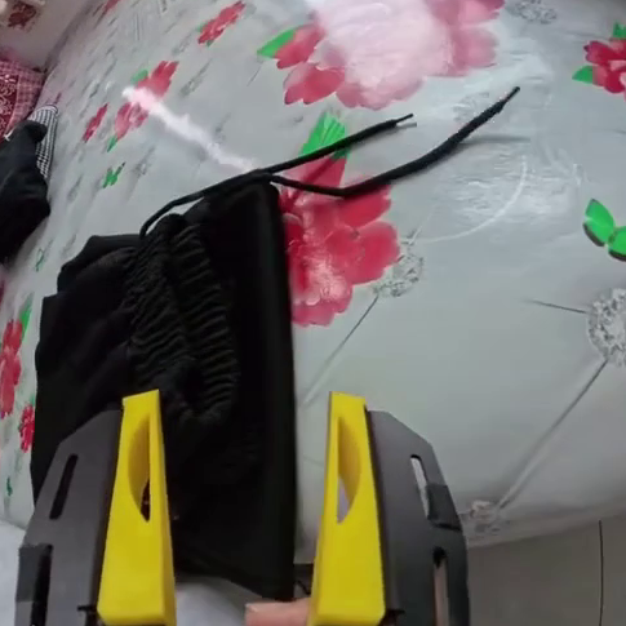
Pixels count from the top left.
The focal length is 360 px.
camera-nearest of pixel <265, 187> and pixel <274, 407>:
pixel <274, 407>
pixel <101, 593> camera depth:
0.04 metres
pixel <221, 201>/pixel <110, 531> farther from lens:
pixel <221, 201>
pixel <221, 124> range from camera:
0.32 metres
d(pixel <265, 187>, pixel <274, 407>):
0.14 metres
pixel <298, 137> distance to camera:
0.26 metres
